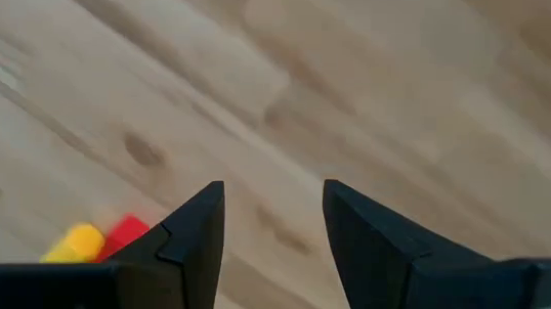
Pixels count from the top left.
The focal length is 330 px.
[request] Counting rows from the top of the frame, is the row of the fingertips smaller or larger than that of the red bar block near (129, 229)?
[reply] The row number is smaller for the fingertips.
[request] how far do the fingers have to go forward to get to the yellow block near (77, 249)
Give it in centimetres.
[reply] Looks like 11.2 cm.
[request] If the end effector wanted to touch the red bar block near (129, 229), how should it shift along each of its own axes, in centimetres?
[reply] In the end effector's own frame, reaching the red bar block near (129, 229) takes a move of 10.1 cm to the left, 10.2 cm down and 12.0 cm forward.
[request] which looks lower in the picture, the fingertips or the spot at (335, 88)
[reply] The fingertips are lower in the picture.
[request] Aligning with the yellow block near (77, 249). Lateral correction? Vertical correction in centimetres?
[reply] Correction is 14.1 cm to the left and 11.5 cm down.
